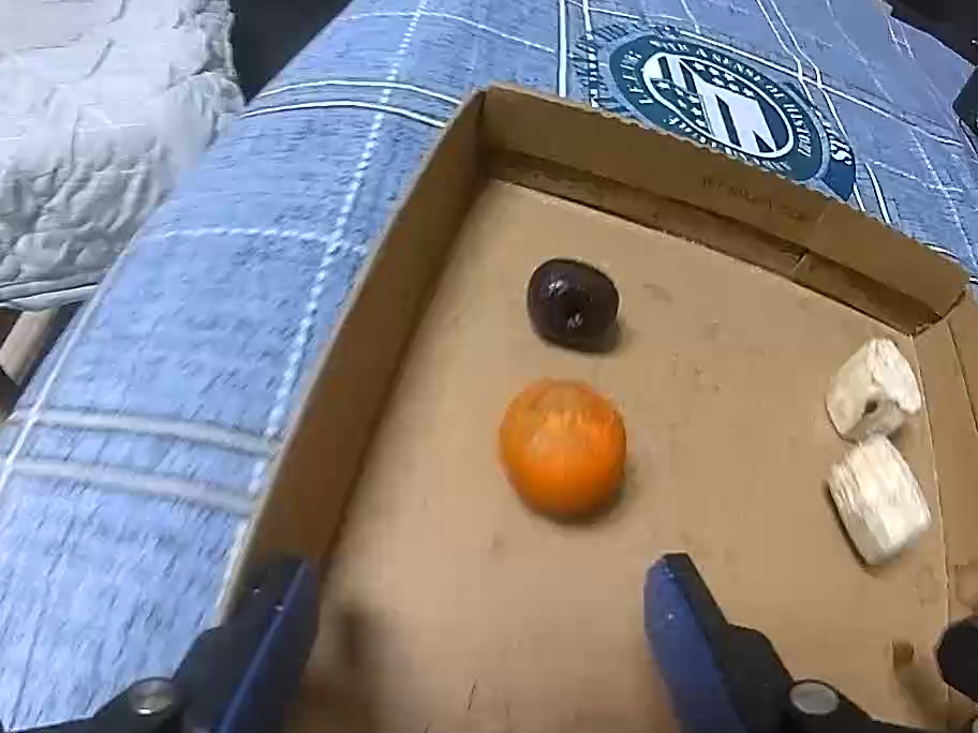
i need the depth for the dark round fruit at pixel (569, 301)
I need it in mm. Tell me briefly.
Roughly 174 mm.
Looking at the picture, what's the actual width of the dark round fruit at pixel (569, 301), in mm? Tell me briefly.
Roughly 26 mm.
